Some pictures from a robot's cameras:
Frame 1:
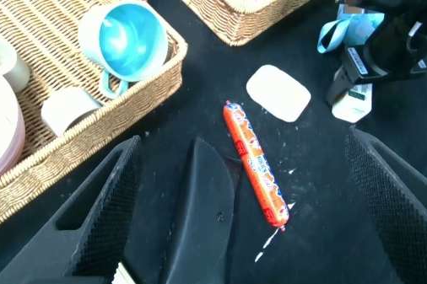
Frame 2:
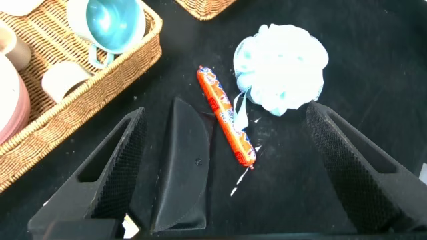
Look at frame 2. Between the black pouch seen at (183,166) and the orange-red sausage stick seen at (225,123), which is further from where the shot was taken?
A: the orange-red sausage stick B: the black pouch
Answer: A
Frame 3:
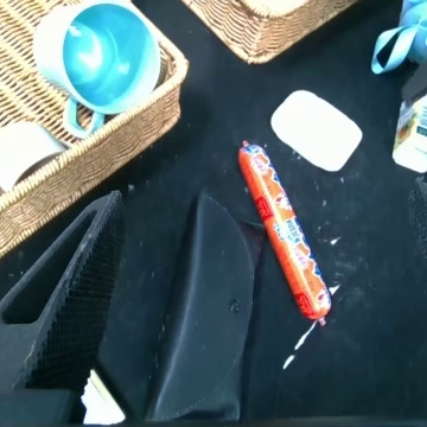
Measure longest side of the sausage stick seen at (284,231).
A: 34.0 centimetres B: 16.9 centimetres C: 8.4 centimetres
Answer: B
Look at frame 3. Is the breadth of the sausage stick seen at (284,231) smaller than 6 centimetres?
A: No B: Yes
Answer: B
